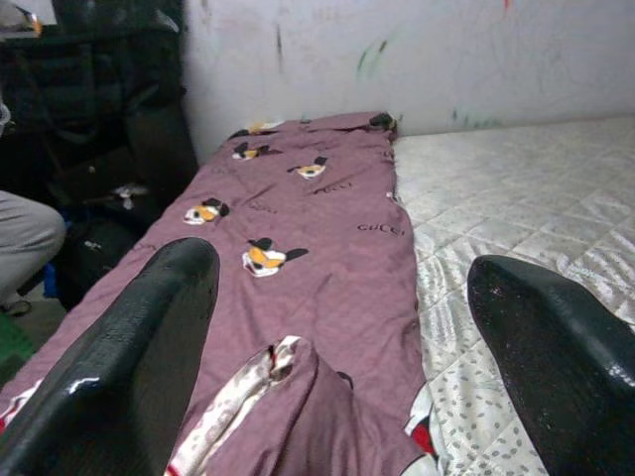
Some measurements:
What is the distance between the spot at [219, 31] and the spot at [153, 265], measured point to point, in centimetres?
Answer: 145.5 cm
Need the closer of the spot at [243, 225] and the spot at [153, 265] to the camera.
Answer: the spot at [153, 265]
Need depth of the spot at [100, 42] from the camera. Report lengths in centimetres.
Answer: 104.1 cm
